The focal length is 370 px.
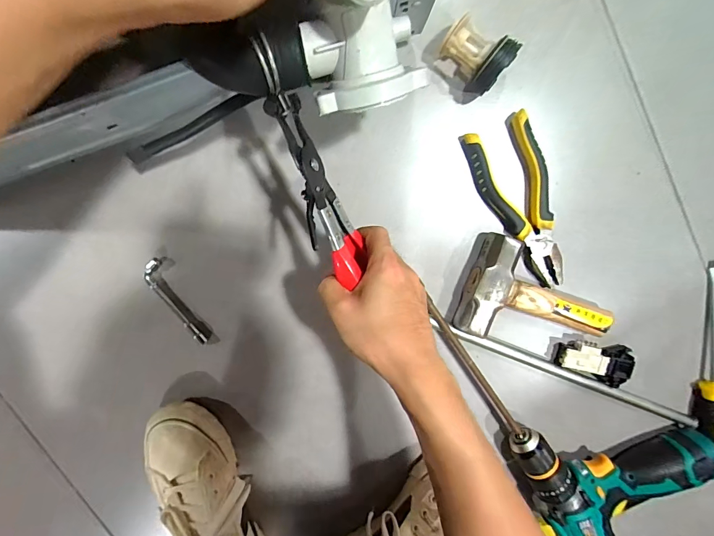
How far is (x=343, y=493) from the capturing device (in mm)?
467

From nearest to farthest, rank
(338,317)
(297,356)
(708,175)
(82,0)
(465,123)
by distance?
1. (82,0)
2. (338,317)
3. (465,123)
4. (297,356)
5. (708,175)

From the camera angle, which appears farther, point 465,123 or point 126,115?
point 465,123

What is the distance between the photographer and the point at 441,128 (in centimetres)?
39.6

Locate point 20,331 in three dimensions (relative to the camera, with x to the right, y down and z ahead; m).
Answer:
(-0.396, 0.075, 0.434)

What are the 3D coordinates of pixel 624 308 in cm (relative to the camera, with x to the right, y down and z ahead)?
(31.4, 4.7, 43.2)

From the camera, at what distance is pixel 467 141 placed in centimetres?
38.9

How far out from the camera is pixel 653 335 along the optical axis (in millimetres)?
482

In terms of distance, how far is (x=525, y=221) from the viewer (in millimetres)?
398

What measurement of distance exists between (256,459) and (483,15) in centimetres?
57.4

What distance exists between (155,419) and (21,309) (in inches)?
7.97

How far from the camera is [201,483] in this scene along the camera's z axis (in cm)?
40.3

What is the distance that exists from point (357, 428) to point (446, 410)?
0.24 meters

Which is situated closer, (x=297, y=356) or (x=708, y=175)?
(x=297, y=356)

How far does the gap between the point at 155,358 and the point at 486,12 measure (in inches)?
21.12

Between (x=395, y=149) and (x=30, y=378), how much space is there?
510 mm

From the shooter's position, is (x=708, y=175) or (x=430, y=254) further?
(x=708, y=175)

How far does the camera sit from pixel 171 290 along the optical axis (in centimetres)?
41.9

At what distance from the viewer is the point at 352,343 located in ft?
0.91

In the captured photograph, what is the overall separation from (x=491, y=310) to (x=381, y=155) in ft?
0.67

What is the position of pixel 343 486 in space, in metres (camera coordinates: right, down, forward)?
(-0.017, 0.277, 0.467)

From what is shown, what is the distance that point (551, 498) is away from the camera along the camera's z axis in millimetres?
417

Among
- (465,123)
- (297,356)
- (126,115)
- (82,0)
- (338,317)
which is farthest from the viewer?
(297,356)
